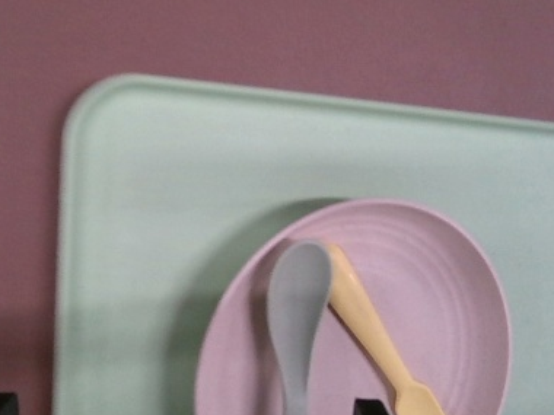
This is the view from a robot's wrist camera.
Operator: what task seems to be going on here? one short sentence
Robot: The gripper is probably picking up or placing utensils in a dish.
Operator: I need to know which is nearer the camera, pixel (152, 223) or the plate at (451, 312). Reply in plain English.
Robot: In the depth comparison of pixel (152, 223) and the plate at (451, 312), the closer one is pixel (152, 223).
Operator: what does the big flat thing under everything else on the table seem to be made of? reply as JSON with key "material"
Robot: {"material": "plastic"}
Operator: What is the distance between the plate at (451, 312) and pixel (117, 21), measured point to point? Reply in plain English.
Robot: The direct distance between the plate at (451, 312) and pixel (117, 21) works out to 24.7 centimeters.
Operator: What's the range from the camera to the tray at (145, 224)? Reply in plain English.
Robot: The z-distance from the camera to the tray at (145, 224) is 27.5 centimeters.
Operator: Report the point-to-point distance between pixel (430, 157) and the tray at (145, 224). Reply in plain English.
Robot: A string stretched from pixel (430, 157) to the tray at (145, 224) would measure 17.4 centimeters.
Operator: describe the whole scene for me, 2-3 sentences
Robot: A pale green tray with rounded corners sits on a dark reddish surface. On it is a round pink dish holding a grey spoon and a yellow-orange utensil. Small dark parts, likely the gripper's fingertips, show at the bottom edge.
